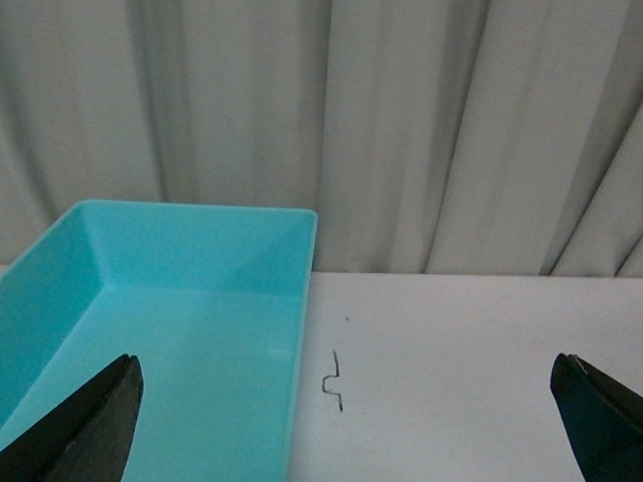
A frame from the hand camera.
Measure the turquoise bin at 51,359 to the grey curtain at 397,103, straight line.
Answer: 0.391m
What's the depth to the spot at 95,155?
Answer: 0.491m
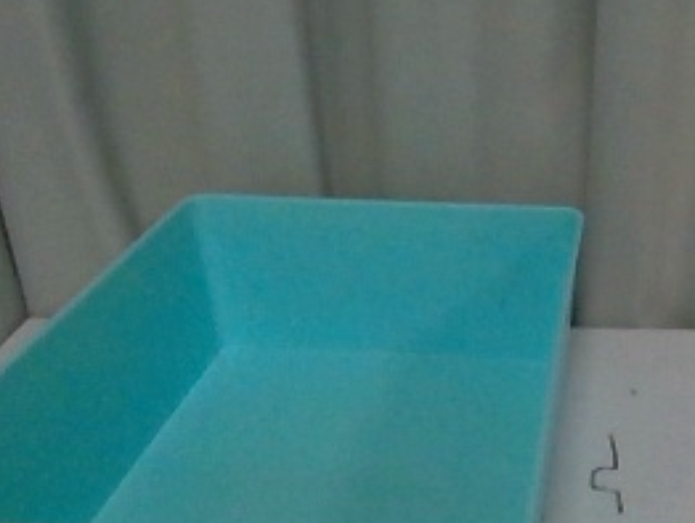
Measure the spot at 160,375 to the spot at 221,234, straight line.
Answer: 0.099m
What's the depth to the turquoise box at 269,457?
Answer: 0.578m
